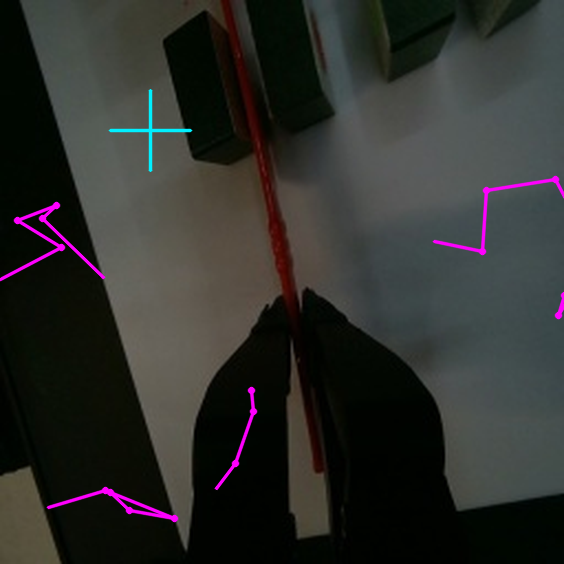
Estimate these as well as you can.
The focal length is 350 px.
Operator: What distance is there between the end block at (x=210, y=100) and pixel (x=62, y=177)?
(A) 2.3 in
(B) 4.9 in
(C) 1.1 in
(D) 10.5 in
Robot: (B)
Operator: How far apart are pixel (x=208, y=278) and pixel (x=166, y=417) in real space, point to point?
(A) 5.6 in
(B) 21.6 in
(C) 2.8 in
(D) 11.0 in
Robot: (C)
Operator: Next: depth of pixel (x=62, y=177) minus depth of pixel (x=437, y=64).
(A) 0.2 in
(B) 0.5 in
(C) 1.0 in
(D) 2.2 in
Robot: (D)
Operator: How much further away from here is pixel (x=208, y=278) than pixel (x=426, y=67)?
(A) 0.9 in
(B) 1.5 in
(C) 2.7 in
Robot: (B)
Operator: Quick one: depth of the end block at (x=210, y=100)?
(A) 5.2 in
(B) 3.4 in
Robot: (A)
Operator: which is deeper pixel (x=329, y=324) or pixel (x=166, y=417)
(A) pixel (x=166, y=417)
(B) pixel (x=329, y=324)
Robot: (A)
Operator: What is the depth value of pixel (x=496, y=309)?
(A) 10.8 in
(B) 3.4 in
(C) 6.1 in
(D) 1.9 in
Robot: (C)
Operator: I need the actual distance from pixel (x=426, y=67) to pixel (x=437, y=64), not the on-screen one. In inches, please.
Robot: 0.2 in
